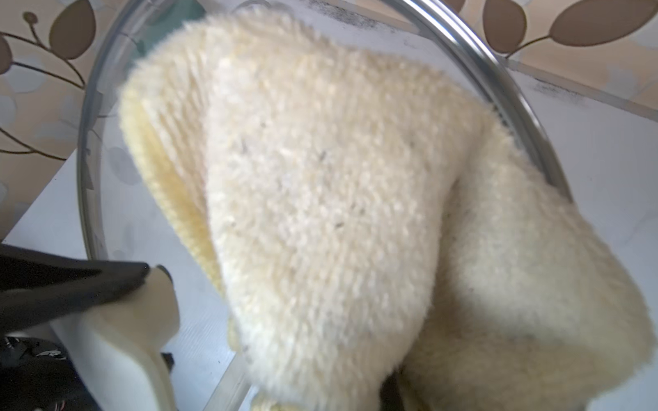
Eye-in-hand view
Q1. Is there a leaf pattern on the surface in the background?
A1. Yes, the background surface is decorated with a leaf pattern.

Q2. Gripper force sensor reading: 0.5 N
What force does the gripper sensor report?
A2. 0.5 N

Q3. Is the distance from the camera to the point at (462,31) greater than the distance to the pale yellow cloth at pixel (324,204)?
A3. yes

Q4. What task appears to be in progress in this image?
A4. Handling a fluffy cloth

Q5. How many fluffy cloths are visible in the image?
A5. There is one fluffy cloth visible.

